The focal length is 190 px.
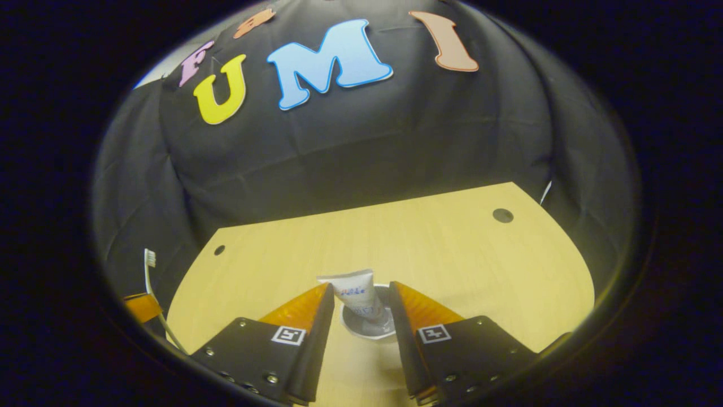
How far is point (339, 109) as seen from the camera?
0.46m

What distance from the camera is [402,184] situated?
57.7 centimetres

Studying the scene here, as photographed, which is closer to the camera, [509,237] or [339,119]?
[509,237]

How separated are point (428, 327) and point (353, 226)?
40.6cm

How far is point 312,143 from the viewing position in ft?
1.73

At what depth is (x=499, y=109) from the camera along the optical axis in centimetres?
38.6

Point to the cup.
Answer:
[370, 330]

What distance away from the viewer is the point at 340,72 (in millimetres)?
376

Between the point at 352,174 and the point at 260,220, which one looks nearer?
the point at 352,174

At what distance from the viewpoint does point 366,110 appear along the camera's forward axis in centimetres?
45.0

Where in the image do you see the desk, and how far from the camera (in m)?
(452, 243), 0.334 m

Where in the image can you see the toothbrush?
[148,274]

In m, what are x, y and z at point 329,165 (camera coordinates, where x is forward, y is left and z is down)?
(0.567, 0.107, -0.156)

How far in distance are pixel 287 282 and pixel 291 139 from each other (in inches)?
19.01

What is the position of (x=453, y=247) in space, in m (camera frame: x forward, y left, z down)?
(0.324, -0.183, 0.089)

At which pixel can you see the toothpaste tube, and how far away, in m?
(355, 291), 0.137 m

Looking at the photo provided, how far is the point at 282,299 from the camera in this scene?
29.9cm

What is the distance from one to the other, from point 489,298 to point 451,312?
20.6 centimetres

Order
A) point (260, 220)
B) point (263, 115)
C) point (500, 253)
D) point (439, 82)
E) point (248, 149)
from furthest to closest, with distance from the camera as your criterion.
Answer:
point (260, 220)
point (248, 149)
point (263, 115)
point (439, 82)
point (500, 253)

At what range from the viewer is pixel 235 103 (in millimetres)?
447

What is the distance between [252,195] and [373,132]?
1.889 ft
